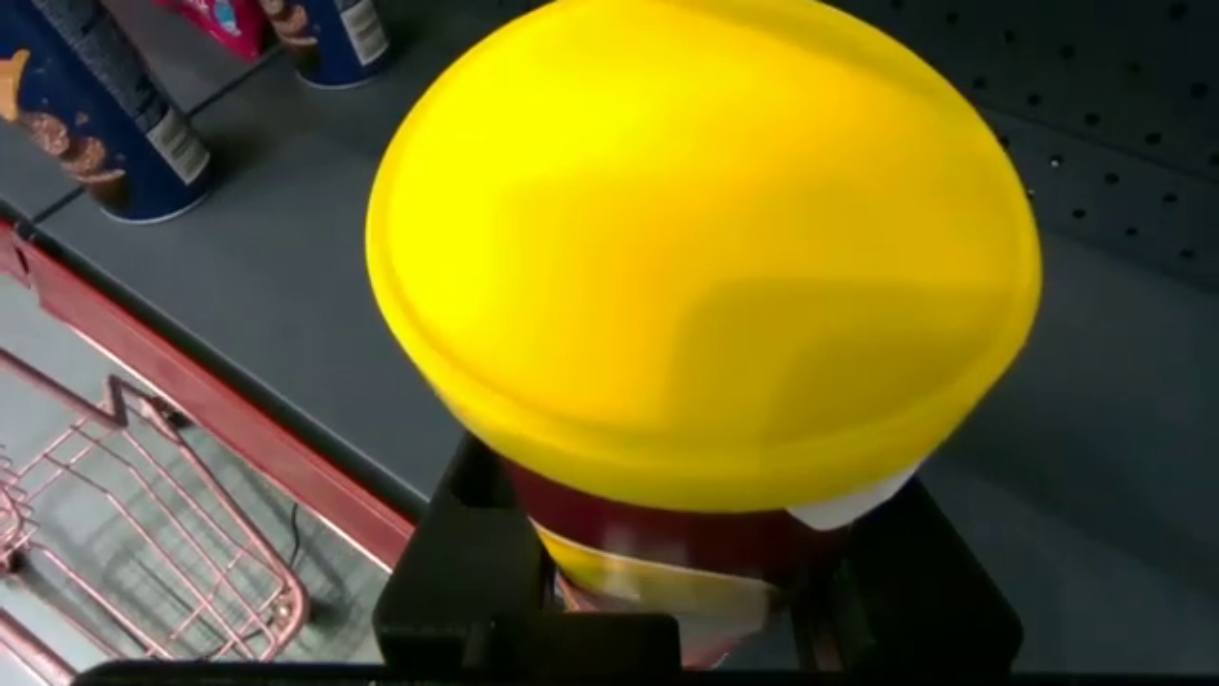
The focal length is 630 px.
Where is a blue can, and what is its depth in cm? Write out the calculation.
Position in the image: (96, 113)
Edge pixels: (40, 145), (145, 69)
Apparent size = √((145 - 40)² + (145 - 69)²) = 130 px
Actual size ≈ 6.0 cm
Depth = focal length × actual size / apparent size = 630 × 6.0 / 130 = 29.1 cm
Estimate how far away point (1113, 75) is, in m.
0.266
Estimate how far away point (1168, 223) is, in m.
0.302
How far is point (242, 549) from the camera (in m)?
1.157
